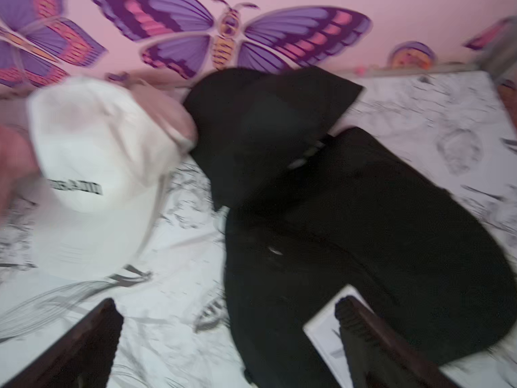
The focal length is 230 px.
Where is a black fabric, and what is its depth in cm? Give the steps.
Pixel: (351, 220)
Opposite edges: (227, 305), (475, 219)
Size in the image = √((475 - 227)² + (305 - 219)²) = 262 px
Real size ≈ 22.3 cm
Depth = focal length × real size / size in the image = 230 × 22.3 / 262 = 19.6 cm
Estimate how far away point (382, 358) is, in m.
0.070
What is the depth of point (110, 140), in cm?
22.8
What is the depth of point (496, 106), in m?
0.307
